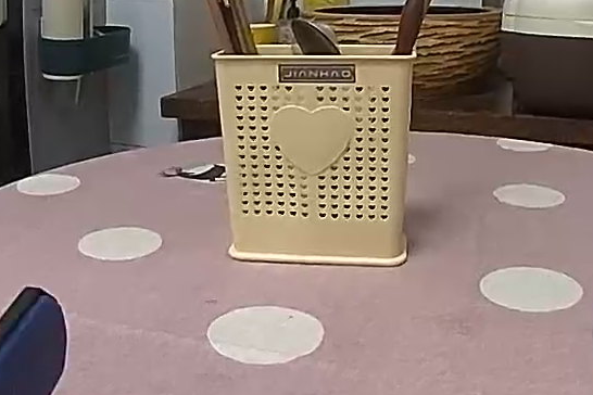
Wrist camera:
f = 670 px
Query: Of the two sideways gaps around the woven basket at (461, 39), is the gap to the left border the smaller one?
Result: no
Query: For someone looking through this camera's viewfinder, is the woven basket at (461, 39) on their left or right?
Result: right
